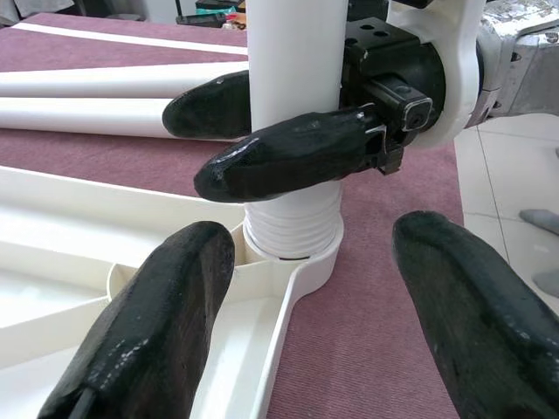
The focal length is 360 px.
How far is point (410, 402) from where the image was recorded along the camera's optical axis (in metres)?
0.167

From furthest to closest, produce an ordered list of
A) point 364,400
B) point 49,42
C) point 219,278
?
point 49,42 → point 364,400 → point 219,278

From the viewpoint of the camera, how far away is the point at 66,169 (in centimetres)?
28.9

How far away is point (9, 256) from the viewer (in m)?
0.215

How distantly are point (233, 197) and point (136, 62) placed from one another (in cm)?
42.7

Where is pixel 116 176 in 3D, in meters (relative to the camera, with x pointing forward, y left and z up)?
(0.280, 0.132, 0.026)

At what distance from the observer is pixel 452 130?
0.150 m

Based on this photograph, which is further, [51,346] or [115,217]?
[115,217]

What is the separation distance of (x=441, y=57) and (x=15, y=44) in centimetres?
64.3

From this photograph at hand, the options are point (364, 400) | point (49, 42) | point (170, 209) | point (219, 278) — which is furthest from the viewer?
point (49, 42)

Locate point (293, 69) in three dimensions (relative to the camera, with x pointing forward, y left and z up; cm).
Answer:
(11.9, -0.3, 4.7)

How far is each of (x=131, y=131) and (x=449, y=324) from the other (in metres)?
0.293

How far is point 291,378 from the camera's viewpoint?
6.95 inches

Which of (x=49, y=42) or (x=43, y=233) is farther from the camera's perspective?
(x=49, y=42)

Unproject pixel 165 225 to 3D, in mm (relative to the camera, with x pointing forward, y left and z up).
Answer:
(228, 76, -10)

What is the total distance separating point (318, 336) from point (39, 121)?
29.8 centimetres

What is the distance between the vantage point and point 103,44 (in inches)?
20.01

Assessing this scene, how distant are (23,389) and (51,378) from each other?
13 mm

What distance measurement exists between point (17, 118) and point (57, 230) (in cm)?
14.2

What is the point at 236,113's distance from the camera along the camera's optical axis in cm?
16.8

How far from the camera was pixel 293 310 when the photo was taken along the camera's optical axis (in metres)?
0.202

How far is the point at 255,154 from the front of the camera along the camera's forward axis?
10.7 cm
